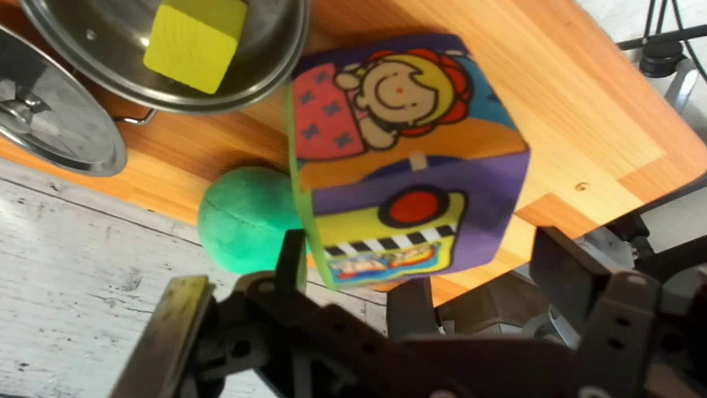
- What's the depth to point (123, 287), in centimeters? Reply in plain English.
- Point (123, 287) lies at roughly 24.0 cm from the camera.
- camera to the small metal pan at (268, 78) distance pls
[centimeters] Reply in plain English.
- The small metal pan at (268, 78) sits 17.5 cm from the camera.
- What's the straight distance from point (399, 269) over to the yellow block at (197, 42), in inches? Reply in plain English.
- The straight-line distance between point (399, 269) and the yellow block at (197, 42) is 4.5 in.
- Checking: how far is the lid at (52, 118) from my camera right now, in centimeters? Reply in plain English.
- The lid at (52, 118) lies at roughly 19.2 cm from the camera.
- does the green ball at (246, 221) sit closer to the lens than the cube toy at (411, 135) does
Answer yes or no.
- no
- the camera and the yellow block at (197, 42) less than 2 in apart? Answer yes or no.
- no
